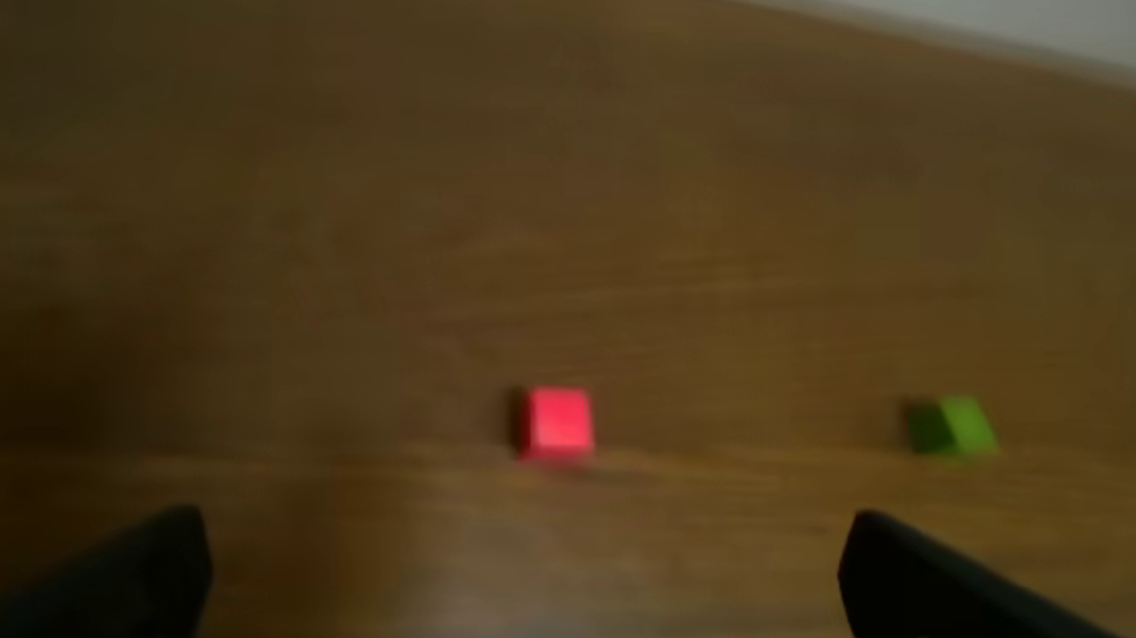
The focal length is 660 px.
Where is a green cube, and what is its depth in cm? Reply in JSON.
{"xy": [948, 425], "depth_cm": 35.0}
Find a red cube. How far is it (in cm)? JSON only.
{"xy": [551, 421], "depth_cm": 29.1}
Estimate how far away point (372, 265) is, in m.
0.333
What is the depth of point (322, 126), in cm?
36.7
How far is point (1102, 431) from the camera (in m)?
0.407
